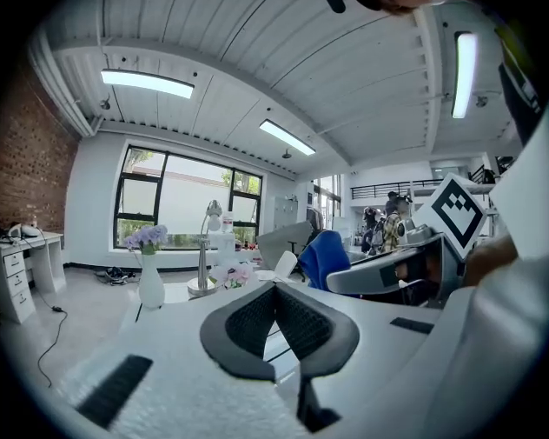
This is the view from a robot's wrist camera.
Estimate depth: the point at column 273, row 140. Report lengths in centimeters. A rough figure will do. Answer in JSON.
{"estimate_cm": 253}
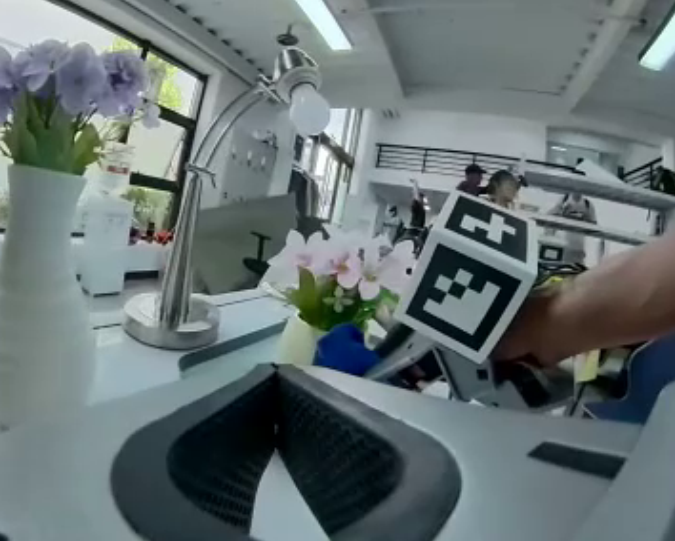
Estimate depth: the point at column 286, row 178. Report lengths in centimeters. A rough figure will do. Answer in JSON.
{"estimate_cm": 412}
